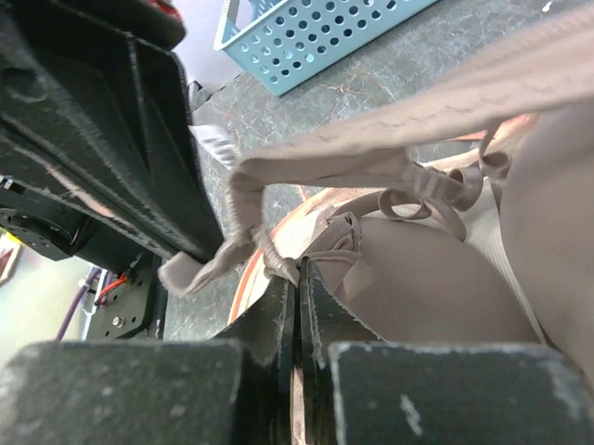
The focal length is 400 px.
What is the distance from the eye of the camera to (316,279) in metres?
0.12

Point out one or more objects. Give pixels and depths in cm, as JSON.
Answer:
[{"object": "bra", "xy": [432, 287], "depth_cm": 17.7}]

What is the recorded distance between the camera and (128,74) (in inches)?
5.21

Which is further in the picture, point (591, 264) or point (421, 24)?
point (421, 24)

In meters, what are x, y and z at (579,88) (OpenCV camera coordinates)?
(0.072, -0.034, 0.100)

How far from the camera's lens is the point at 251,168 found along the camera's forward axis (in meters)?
0.12

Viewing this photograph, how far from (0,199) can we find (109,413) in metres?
0.35

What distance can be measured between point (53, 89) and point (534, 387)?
0.12 m

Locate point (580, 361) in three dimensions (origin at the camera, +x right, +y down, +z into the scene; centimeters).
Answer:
(10.2, 5.0, 14.1)

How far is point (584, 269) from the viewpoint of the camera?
136 millimetres

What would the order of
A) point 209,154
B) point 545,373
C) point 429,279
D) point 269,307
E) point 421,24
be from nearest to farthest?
point 545,373, point 269,307, point 429,279, point 421,24, point 209,154

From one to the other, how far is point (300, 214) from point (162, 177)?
0.14 m

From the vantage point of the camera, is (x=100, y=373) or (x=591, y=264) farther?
(x=591, y=264)

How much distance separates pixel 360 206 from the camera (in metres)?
0.22

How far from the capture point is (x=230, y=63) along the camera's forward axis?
1.993 ft

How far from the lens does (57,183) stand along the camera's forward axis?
0.12 metres

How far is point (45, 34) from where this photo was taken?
0.374ft

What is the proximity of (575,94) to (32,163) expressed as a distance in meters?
0.15
